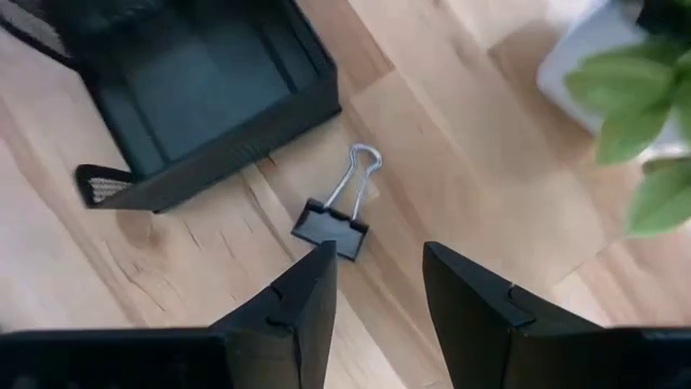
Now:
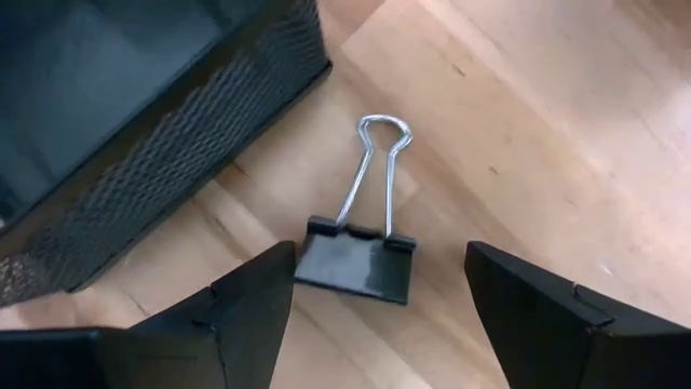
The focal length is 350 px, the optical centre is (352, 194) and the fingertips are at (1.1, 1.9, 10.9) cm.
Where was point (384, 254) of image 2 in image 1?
[349, 230]
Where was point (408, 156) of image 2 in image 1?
[377, 174]
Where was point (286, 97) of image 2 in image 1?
[310, 124]
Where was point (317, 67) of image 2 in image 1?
[332, 110]
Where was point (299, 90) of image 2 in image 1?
[319, 121]
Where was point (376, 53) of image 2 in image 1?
[371, 107]
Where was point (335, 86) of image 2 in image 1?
[341, 123]
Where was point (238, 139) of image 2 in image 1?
[276, 143]
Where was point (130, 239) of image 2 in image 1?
[197, 189]
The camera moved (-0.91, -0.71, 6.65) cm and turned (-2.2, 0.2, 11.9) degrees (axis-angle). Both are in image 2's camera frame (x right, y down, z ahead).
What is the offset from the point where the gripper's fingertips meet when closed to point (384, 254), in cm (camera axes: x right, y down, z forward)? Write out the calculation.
Match in image 1: (349, 230)
Lens distortion: small
Without the rotation = (349, 230) rotated by (2.2, -0.2, -11.9) degrees = (354, 217)
Parallax in y = 217 - 254 = -37 px
Pixels from centre = 217 - 194 = 23 px
Depth = (focal length * move down - pixels from centre * move ahead) / parallax = (350 * (-0.71) - 23 * 6.65) / (-37) = (-248.5 - 152.95) / (-37) = -401.45 / (-37) = 10.8 cm
Right of the camera = (x - centre x) * depth / focal length = (384 - 352) * 10.8 / 350 = 1.0 cm
Down from the camera = (y - centre y) * depth / focal length = (254 - 194) * 10.8 / 350 = 1.9 cm
From the fingertips = (right, down, depth) - fingertips = (1.0, 1.9, 10.8) - (1.1, 1.9, 10.9) = (-0.1, 0.0, -0.1) cm
Between the fingers? yes
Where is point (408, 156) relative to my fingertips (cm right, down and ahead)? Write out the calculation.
Match in image 1: (377, 174)
Lens distortion: small
Without the rotation = (377, 174) rotated by (2.2, -0.2, -11.9) degrees = (370, 156)
Parallax in x = 370 - 408 = -38 px
Pixels from centre = 370 - 352 = 18 px
Depth = (focal length * move right - pixels from centre * move ahead) / parallax = (350 * (-0.91) - 18 * 6.65) / (-38) = (-318.5 - 119.7) / (-38) = -438.2 / (-38) = 11.5 cm
Right of the camera = (x - centre x) * depth / focal length = (408 - 352) * 11.5 / 350 = 1.8 cm
Down from the camera = (y - centre y) * depth / focal length = (156 - 194) * 11.5 / 350 = -1.2 cm
From the fingertips = (right, down, depth) - fingertips = (1.8, -1.2, 11.5) - (1.1, 1.9, 10.9) = (0.7, -3.1, 0.6) cm
Between the fingers? no
